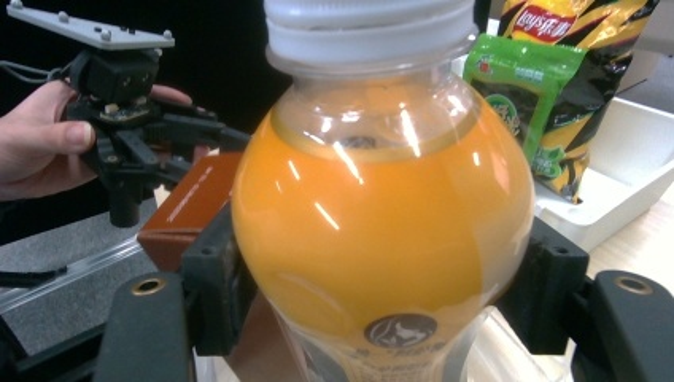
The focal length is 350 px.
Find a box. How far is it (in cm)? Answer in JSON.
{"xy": [628, 177], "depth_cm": 36.7}
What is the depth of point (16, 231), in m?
1.266
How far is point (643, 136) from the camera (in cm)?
34.4
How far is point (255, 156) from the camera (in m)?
0.071
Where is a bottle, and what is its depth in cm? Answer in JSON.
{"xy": [382, 191], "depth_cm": 5.7}
